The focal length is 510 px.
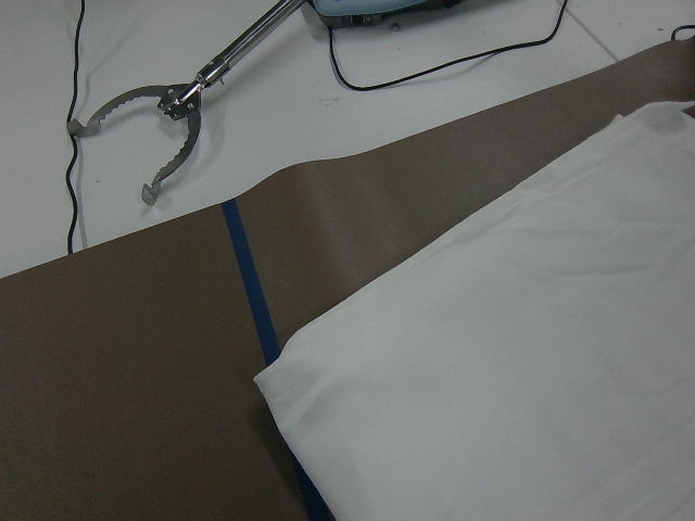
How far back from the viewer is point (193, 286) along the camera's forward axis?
0.319 m

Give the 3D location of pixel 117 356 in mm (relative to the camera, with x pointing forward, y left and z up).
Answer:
(301, 137, -56)

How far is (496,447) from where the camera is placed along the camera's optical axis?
250mm

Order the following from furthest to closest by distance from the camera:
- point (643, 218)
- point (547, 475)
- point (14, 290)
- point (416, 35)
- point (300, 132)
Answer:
point (416, 35) → point (300, 132) → point (14, 290) → point (643, 218) → point (547, 475)

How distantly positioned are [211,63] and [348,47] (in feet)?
0.503

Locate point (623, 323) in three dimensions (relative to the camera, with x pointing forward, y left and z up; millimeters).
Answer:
(278, -152, -33)

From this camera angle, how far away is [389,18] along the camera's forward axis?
58.7cm

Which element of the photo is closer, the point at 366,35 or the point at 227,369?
the point at 227,369

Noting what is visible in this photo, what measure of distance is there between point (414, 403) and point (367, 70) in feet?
1.339

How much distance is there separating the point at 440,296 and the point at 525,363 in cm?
5.8

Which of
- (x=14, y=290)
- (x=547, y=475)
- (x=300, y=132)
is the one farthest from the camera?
(x=300, y=132)

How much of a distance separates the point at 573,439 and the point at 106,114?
1.787 feet

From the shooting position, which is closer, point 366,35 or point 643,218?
point 643,218

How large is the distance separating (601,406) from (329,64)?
44.8 cm

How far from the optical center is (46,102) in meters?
0.579

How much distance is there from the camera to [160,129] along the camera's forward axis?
53.8cm

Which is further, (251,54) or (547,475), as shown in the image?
(251,54)

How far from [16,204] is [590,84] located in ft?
1.750

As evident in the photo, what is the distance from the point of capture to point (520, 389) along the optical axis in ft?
0.873

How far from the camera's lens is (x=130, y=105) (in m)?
0.561

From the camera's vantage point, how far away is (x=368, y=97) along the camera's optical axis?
530 mm

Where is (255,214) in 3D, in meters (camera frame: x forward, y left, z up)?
(0.342, 0.062, 0.033)

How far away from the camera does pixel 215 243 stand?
33.4 centimetres
